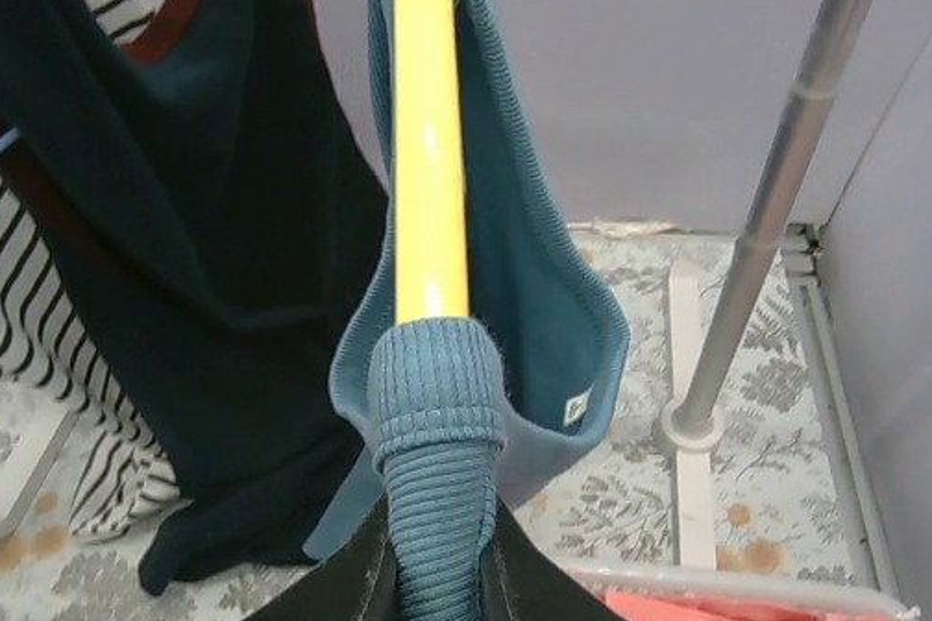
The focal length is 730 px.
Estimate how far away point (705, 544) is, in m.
0.589
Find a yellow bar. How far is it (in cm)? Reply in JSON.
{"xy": [429, 159], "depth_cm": 12.3}
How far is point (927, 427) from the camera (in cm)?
58.6
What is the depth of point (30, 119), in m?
0.321
